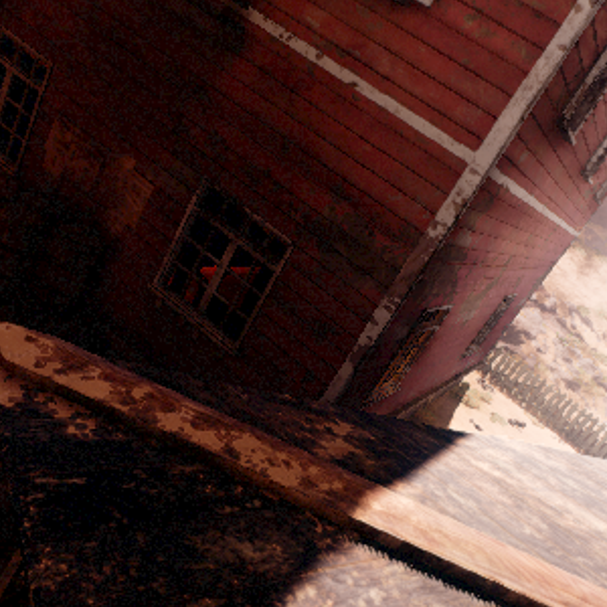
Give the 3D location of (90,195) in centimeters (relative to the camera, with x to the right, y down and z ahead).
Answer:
(-270, -127, 868)

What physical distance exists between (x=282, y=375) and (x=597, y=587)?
227 inches

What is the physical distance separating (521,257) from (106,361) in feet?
35.7

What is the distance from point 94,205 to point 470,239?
15.5 feet

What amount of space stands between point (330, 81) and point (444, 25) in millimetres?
1203

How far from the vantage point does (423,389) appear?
12.5 m

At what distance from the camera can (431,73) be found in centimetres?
672

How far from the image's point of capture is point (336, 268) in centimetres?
721

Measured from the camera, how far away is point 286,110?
7.41 metres

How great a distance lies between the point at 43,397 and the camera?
6.37ft

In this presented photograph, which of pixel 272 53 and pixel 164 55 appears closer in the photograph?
pixel 272 53

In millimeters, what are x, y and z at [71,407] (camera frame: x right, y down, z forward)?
(-699, 325, 1938)

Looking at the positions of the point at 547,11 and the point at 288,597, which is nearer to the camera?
the point at 288,597

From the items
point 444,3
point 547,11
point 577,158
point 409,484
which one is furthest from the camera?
point 577,158

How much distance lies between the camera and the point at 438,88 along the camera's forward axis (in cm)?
671

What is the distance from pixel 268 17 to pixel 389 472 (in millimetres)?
6228

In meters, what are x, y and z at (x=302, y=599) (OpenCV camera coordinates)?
(0.00, 0.76, 1.54)

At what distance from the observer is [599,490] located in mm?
3565

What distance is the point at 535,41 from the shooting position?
20.7ft

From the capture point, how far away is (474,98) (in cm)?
654

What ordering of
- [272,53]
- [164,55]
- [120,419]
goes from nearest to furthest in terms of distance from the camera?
1. [120,419]
2. [272,53]
3. [164,55]

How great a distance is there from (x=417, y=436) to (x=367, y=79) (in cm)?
478

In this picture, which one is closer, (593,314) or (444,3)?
(444,3)
